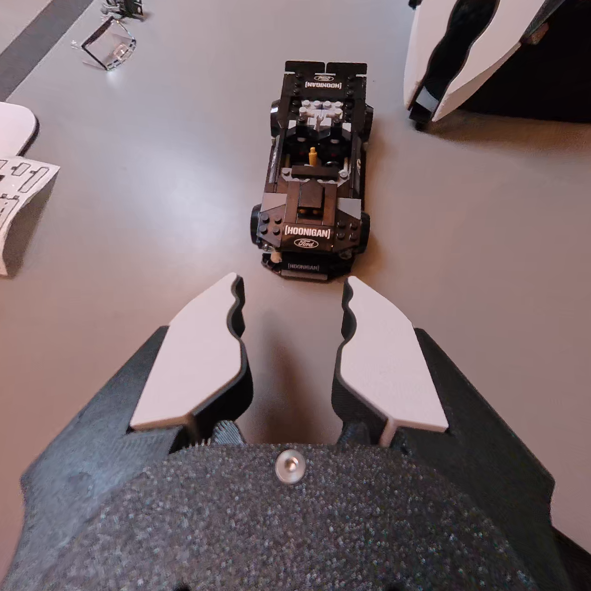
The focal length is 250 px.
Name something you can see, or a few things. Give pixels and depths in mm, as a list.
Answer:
- grey table (159, 207): 198 mm
- black lego car (315, 172): 169 mm

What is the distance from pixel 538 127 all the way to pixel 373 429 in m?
0.29

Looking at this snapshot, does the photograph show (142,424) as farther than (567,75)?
No

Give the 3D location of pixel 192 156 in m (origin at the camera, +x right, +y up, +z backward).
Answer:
(-0.088, 0.119, -0.212)

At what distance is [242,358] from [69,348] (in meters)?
0.16

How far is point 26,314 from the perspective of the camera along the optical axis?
0.575ft

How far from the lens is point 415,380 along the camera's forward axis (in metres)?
0.07

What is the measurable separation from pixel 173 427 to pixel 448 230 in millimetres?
206

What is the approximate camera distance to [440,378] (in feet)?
0.24

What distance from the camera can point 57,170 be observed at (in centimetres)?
21.1

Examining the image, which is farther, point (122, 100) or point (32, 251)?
point (122, 100)

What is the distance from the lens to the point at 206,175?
20.6cm

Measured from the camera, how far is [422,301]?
6.67 inches

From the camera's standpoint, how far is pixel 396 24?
0.25 m

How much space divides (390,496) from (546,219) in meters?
0.24

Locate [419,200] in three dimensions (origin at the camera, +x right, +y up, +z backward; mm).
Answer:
(96, 74, -192)

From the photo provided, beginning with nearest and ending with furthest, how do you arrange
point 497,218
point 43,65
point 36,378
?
1. point 36,378
2. point 497,218
3. point 43,65

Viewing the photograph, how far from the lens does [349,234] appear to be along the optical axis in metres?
0.16
